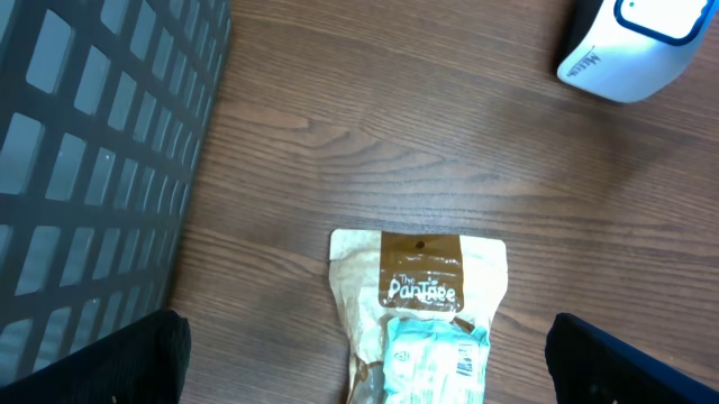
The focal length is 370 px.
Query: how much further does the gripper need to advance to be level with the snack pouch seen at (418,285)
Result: Approximately 16.5 cm.
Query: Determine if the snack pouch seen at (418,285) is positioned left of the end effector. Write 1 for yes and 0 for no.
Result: 0
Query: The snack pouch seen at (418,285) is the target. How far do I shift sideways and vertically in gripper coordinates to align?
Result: Right: 4.7 cm; down: 11.8 cm.
